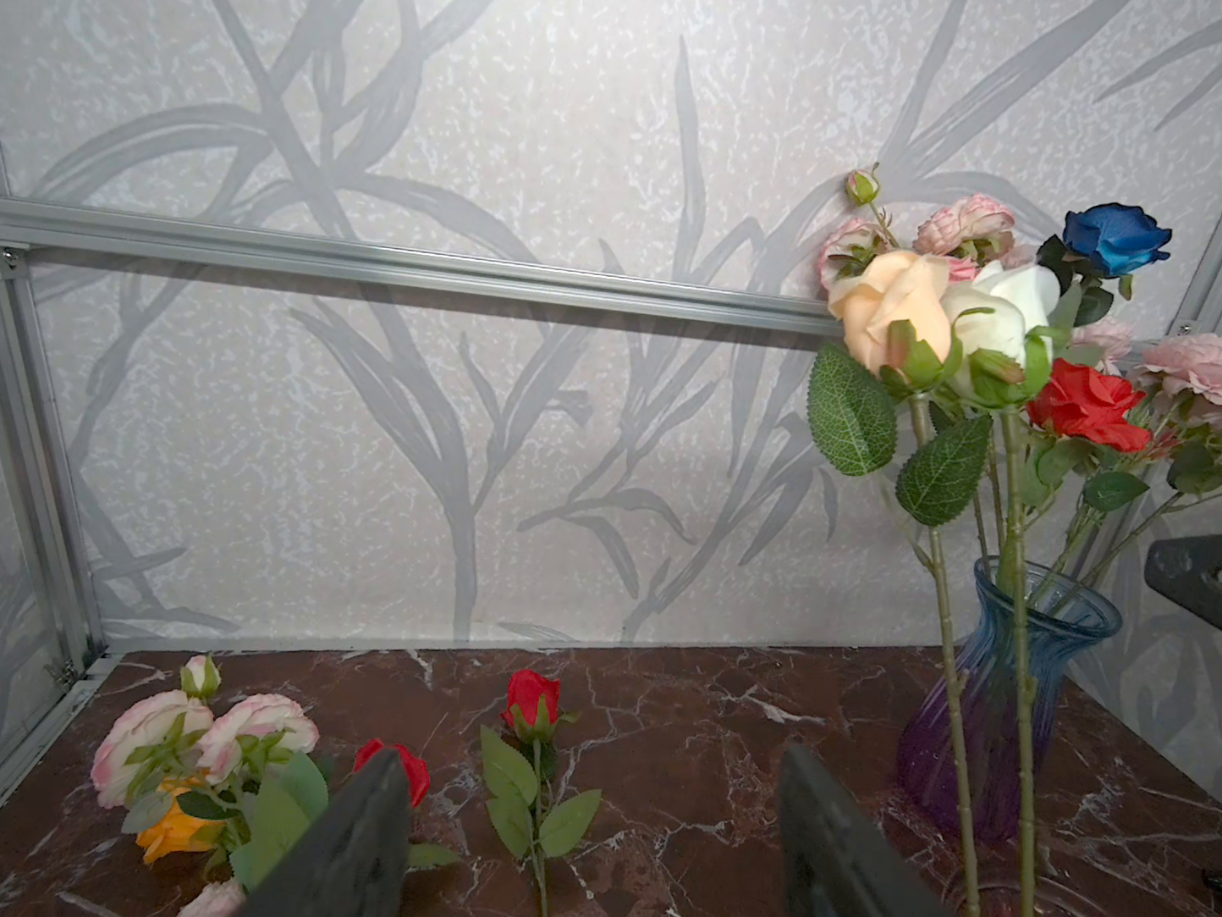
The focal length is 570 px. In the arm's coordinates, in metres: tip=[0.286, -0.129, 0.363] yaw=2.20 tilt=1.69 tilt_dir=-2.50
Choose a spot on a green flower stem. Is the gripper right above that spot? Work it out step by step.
Green flower stem: pixel (918, 402)
Spot straight below the gripper: below the image
Offset right in the image ≈ 0.148 m
Offset up in the image ≈ 0.178 m
Image right, in the arm's axes = (cos(yaw), sin(yaw)) = (cos(2.20), sin(2.20)) = (-0.589, 0.808)
Image up, in the arm's axes = (-sin(yaw), cos(yaw)) = (-0.808, -0.589)
Move = offset right * image right + offset up * image up = 0.148 * (-0.589, 0.808) + 0.178 * (-0.808, -0.589) = (-0.231, 0.015) m
Goal = tip + move = (0.286, -0.129) + (-0.231, 0.015) = (0.055, -0.114) m
Distance to move = sqrt((-0.231)^2 + 0.015^2) = 0.231 m
Lined up (within 0.02 m)? 0.231 >= 0.02, so no
